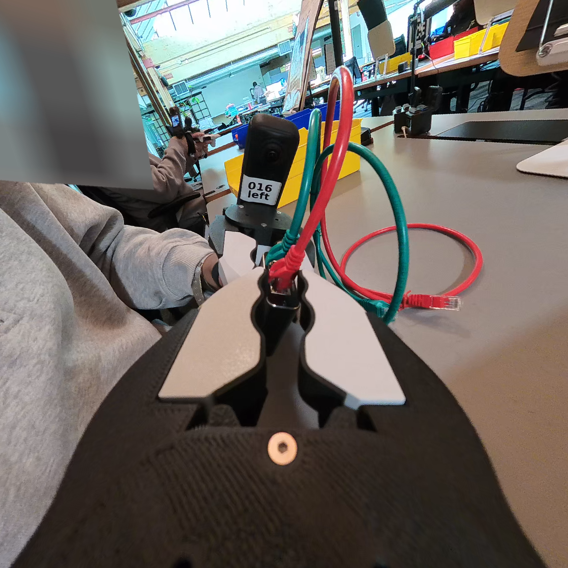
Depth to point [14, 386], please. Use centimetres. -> around 16.4 cm
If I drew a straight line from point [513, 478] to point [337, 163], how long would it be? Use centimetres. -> around 19.2 cm
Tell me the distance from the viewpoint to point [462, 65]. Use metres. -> around 1.505 m
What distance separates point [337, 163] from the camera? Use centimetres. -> around 10.8 cm
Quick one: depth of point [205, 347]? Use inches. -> around 3.1 in
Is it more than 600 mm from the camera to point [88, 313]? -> no
